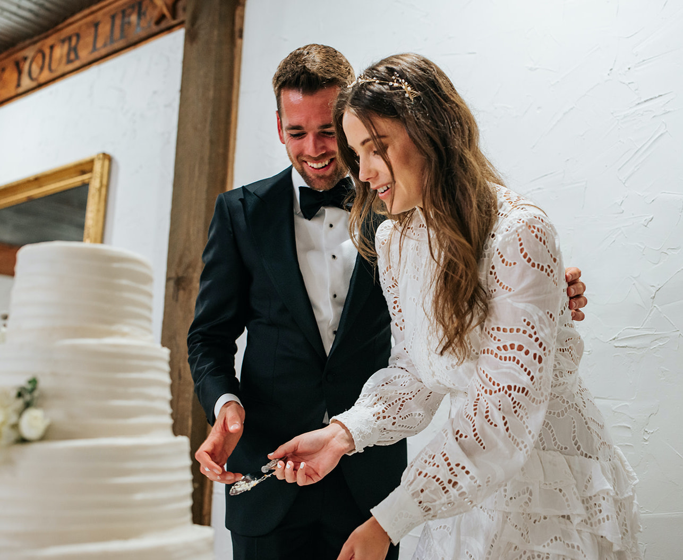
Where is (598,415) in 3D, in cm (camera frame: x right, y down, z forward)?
(47, 25, 113)

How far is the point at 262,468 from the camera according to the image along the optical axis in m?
1.11

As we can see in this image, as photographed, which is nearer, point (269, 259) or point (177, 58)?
point (269, 259)

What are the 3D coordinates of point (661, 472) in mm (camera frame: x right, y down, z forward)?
(903, 543, 1727)

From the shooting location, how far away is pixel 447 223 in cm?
108

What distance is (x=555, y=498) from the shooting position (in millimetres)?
1004

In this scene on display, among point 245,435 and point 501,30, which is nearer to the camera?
point 245,435

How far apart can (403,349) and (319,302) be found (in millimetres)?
340

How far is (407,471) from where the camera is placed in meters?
0.98

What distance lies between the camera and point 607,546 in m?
1.01

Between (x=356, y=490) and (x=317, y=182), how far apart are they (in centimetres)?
80

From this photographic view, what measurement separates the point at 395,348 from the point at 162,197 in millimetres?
2091

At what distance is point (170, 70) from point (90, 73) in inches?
29.6

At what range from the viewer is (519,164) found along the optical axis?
207 centimetres

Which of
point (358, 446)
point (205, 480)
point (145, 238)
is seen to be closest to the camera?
point (358, 446)

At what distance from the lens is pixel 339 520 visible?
1436 mm

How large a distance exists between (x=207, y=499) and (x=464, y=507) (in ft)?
6.36

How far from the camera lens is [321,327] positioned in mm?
1566

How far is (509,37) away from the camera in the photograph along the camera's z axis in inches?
84.4

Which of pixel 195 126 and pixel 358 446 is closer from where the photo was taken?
pixel 358 446

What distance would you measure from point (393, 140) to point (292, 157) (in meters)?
0.58

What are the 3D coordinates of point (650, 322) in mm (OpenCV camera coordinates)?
(905, 125, 1792)

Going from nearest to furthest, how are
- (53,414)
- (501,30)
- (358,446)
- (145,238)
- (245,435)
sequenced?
(53,414) → (358,446) → (245,435) → (501,30) → (145,238)
